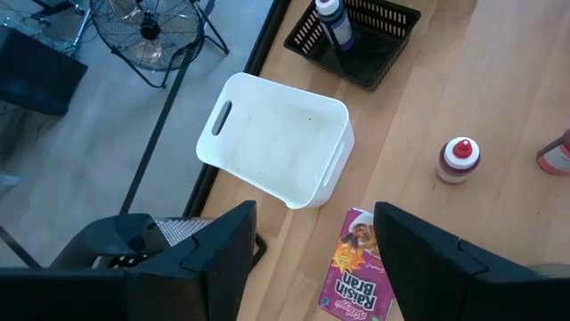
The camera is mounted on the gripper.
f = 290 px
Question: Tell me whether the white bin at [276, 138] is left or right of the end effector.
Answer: Left.

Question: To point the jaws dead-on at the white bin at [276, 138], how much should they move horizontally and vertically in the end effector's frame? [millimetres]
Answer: Left by 29 millimetres, down by 62 millimetres.

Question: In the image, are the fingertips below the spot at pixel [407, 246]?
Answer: No.

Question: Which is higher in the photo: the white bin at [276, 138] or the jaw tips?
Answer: The white bin at [276, 138].

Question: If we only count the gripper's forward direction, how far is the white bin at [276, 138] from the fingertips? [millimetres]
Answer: Approx. 342 millimetres.

